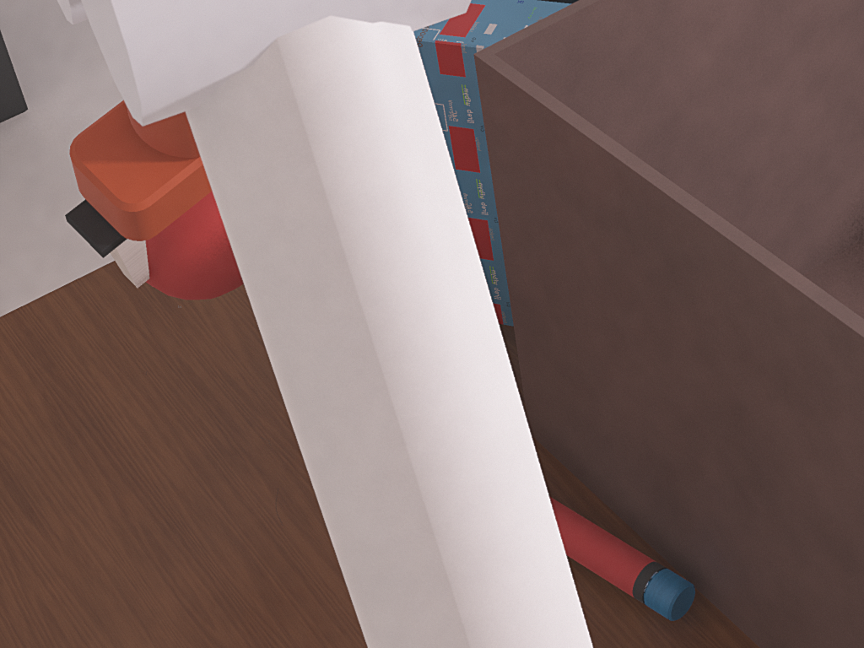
Depth estimate for the spot at (257, 226), please. (in metres) Answer: 0.445 m.
Depth estimate for the spot at (85, 132), please. (in metres) Answer: 0.692 m.
Depth estimate for the spot at (106, 295), please. (in metres) Answer: 1.007 m.
Depth estimate for the spot at (92, 361), please. (in metres) Answer: 0.969 m.
Depth estimate for the spot at (231, 467), please. (in metres) Answer: 0.900 m.
